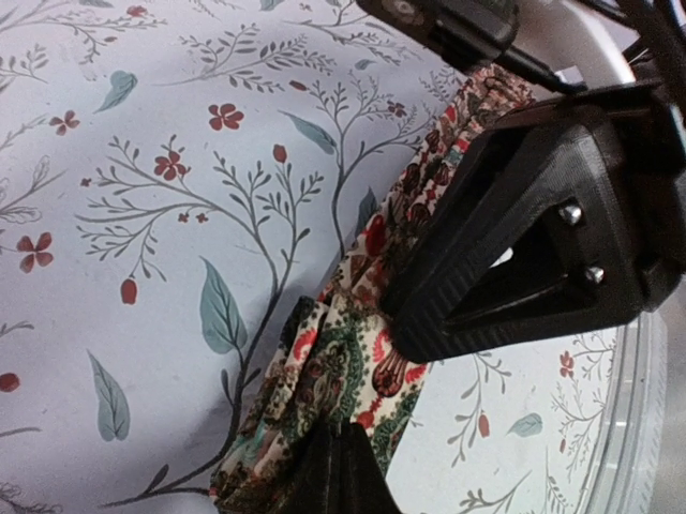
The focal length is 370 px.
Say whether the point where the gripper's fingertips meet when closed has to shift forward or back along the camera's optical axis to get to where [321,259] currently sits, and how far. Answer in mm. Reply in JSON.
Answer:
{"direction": "forward", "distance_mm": 43}

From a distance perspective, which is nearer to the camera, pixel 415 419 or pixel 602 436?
pixel 415 419

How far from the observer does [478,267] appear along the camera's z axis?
0.099 metres

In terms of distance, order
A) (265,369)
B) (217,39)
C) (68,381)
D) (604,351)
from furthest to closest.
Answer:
(604,351) > (217,39) > (265,369) > (68,381)

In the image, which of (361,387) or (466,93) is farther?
(466,93)

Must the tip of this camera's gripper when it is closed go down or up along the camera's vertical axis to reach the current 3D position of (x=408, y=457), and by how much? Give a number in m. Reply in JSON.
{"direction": "down", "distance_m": 0.024}

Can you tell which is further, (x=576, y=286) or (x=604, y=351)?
(x=604, y=351)

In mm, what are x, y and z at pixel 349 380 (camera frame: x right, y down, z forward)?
(3, 37, 100)

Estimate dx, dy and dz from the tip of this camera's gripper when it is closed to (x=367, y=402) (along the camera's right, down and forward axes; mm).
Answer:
(8, -8, 7)

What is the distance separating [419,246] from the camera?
120mm

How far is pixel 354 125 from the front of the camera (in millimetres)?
179

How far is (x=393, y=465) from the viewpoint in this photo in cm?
11.5

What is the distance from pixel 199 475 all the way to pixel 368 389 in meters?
0.057

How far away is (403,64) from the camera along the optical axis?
0.233 meters

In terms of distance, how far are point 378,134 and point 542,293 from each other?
0.118 meters

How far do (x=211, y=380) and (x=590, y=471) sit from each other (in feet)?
0.732

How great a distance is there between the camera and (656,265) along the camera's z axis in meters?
0.078

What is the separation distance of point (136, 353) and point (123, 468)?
35mm

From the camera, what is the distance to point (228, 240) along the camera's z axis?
0.405 feet

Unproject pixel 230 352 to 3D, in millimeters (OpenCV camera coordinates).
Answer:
(-34, 32, 108)

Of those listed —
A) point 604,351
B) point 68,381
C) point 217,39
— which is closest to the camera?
point 68,381

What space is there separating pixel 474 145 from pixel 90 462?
0.162 meters

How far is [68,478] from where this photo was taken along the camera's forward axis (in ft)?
0.226

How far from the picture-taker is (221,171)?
0.435 feet

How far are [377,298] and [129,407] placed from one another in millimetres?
91

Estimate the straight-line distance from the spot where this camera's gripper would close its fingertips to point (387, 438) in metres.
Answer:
0.017

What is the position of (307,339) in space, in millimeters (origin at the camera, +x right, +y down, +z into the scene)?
(-9, 24, 98)
